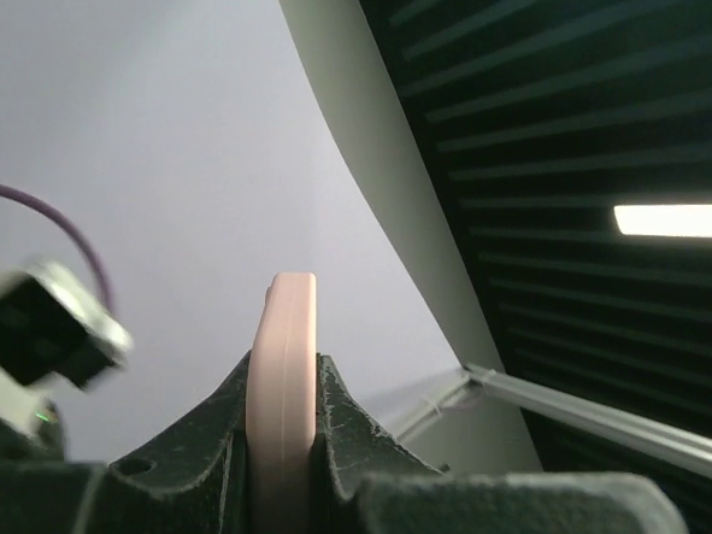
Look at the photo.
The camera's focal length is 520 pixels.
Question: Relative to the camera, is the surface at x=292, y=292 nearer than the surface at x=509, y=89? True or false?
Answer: True.

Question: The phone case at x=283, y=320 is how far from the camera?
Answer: About 11.5 centimeters.

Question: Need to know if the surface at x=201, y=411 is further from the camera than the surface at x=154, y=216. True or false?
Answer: False.

